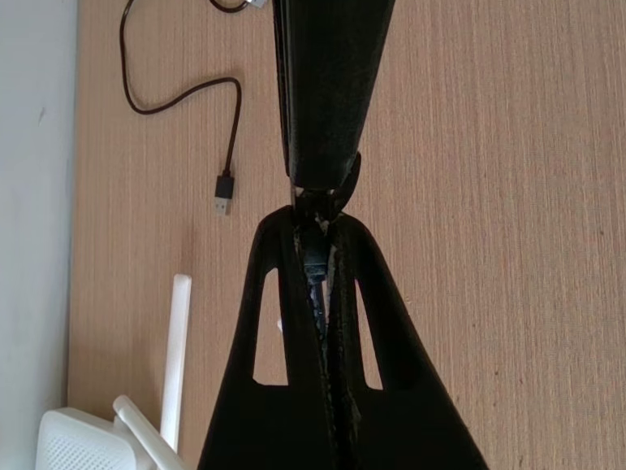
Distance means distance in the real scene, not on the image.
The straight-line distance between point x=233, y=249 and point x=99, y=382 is 18.7 centimetres.
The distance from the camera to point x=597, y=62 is 28.3 centimetres.
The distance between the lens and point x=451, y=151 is 31.7 centimetres.
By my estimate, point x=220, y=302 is 38.9 centimetres from the camera.
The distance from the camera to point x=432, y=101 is 32.5 centimetres.
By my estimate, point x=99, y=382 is 44.8 centimetres from the camera.
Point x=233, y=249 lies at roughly 38.8 centimetres from the camera.
